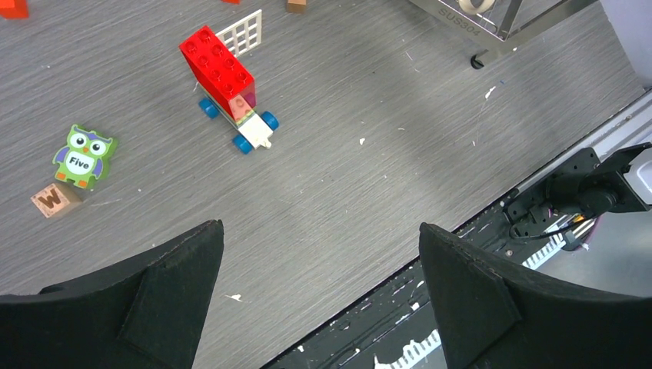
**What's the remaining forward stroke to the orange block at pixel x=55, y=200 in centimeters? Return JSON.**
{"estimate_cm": 15.1}

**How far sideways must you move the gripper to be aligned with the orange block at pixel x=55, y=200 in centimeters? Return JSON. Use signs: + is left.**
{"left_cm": 31.1}

